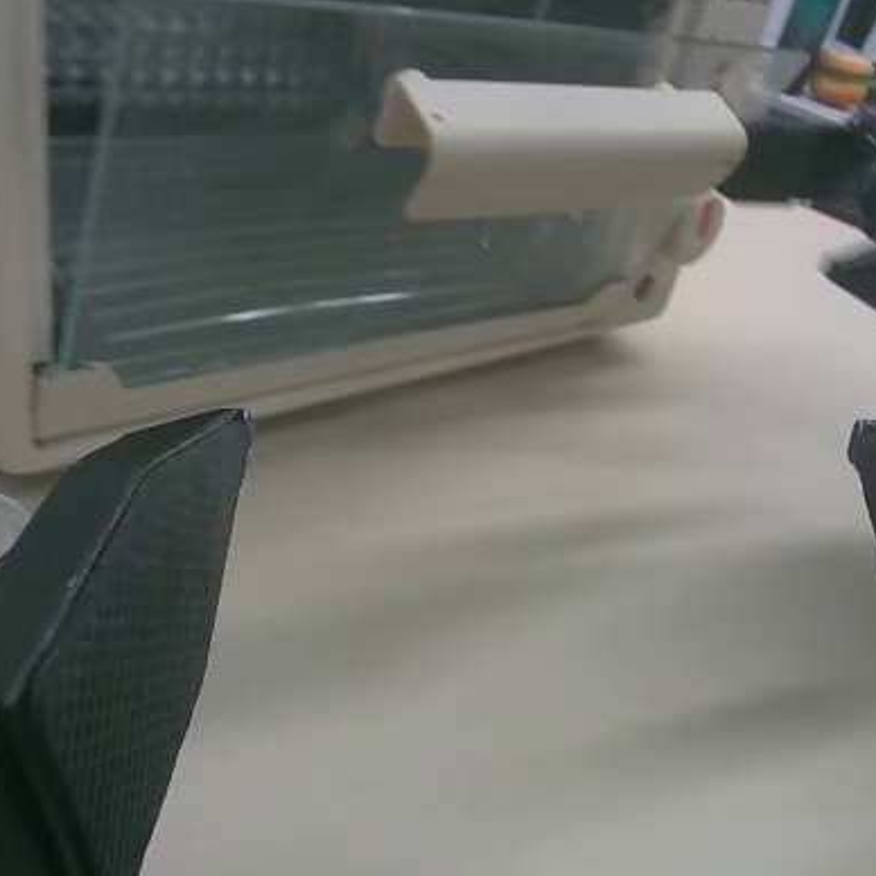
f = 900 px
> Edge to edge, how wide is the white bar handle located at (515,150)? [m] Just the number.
0.04
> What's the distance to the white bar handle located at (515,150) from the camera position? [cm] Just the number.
23
